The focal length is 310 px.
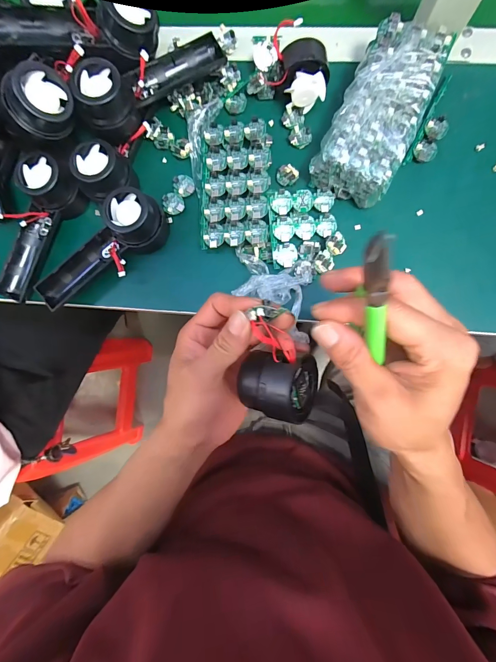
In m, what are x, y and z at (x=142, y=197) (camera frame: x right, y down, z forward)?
(-0.107, -0.136, 0.315)

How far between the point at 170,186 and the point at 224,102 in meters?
0.111

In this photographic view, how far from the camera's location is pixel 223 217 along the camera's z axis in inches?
13.22

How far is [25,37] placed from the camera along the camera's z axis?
0.294 m

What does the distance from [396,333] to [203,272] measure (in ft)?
0.805

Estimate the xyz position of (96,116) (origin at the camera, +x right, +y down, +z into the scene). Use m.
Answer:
(-0.155, -0.220, 0.317)

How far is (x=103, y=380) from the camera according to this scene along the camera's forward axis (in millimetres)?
1084

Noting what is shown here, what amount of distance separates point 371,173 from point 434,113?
0.118 meters

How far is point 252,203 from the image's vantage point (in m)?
0.328

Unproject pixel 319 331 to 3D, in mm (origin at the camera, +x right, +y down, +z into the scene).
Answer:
(46, 0, 200)

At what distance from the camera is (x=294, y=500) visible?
1.060 ft

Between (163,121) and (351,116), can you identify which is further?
(163,121)

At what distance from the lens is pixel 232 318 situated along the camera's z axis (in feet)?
0.750

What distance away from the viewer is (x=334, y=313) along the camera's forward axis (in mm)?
198

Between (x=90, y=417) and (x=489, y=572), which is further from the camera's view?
(x=90, y=417)

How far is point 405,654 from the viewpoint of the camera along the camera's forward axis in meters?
0.186

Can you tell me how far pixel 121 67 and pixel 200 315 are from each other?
0.279 m

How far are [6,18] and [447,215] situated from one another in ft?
1.529

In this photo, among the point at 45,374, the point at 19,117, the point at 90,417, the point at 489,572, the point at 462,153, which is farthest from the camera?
the point at 90,417

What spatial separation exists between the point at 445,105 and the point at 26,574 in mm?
619

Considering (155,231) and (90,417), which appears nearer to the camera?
(155,231)

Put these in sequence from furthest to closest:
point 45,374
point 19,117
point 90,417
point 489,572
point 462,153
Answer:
point 90,417
point 45,374
point 462,153
point 19,117
point 489,572

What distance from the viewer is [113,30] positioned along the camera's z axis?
0.998ft
